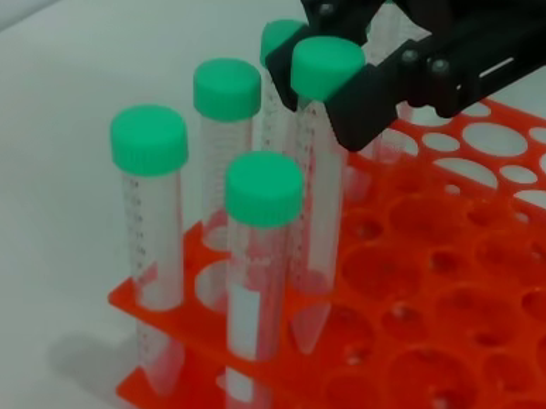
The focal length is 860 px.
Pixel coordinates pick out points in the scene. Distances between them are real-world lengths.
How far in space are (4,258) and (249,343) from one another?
0.15m

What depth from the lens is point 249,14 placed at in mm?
553

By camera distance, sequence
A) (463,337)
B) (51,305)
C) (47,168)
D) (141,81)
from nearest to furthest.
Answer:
(463,337)
(51,305)
(47,168)
(141,81)

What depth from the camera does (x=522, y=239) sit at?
315mm

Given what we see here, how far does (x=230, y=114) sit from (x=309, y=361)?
0.08 meters

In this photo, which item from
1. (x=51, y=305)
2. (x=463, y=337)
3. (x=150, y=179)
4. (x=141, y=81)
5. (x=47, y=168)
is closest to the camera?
(x=150, y=179)

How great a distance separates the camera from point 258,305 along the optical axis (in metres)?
0.24

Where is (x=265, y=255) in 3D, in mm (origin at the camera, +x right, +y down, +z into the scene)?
(-2, 14, 229)

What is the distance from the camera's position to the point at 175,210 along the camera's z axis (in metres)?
0.25

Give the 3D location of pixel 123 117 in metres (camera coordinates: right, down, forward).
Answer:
(-0.040, -0.023, 0.238)

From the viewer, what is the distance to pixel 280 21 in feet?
0.95

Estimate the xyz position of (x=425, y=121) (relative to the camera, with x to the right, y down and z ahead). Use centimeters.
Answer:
(7.0, -3.8, 39.3)

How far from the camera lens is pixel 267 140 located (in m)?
0.31

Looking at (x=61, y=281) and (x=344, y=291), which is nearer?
(x=344, y=291)

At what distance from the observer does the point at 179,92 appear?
473 millimetres

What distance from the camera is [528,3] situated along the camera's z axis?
23.0 centimetres

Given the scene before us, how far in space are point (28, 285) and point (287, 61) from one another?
0.493 feet

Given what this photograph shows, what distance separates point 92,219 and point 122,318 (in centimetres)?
6.2

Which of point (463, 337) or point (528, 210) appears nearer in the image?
point (463, 337)

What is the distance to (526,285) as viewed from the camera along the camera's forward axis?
0.948ft

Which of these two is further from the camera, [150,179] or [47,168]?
[47,168]

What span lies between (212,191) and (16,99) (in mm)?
205

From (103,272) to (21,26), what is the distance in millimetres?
216
